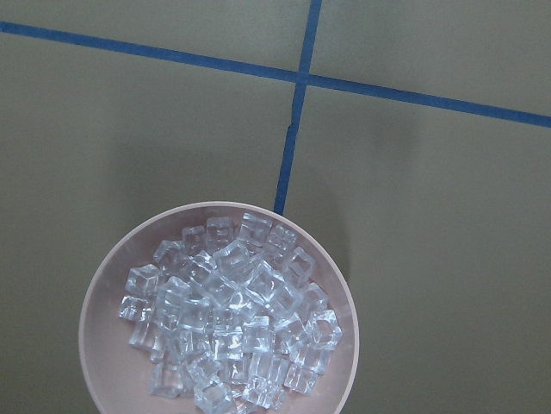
Is the breadth of the ice at x=301, y=379 smaller than 2 in? (Y/N)
=> Y
How far does the camera sit from the pink bowl at x=115, y=368 (inches)? A rough figure will do.
=> 13
How far is the ice at x=301, y=379 from me, looking through this camera (inches)? A rough figure will do.
=> 13
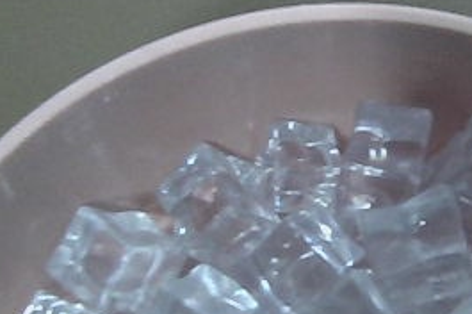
How far does the camera sit from the ice at x=111, y=256 (inches)? A rough figure will do.
=> 8
